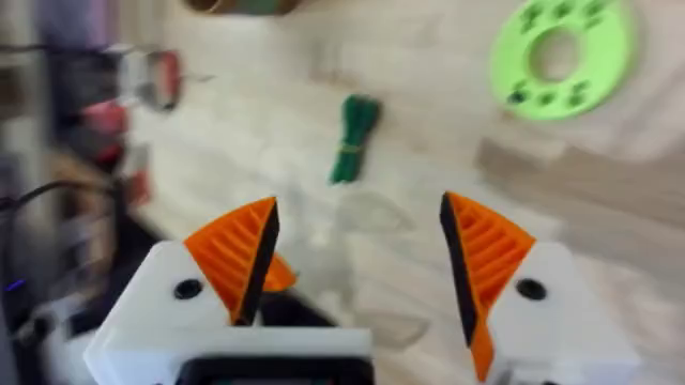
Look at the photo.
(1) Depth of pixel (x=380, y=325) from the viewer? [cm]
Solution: 46.3 centimetres
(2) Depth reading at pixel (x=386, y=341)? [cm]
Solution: 46.1 centimetres
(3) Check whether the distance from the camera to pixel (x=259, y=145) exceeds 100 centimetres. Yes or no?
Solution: no
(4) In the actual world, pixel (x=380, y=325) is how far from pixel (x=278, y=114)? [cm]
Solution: 29.5 centimetres
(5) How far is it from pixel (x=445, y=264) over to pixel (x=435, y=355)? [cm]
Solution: 10.8 centimetres
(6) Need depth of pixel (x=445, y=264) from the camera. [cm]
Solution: 39.1 centimetres
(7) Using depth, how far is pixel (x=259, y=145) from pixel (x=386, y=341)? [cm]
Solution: 30.8 centimetres
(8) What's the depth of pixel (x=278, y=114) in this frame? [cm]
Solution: 51.6 centimetres
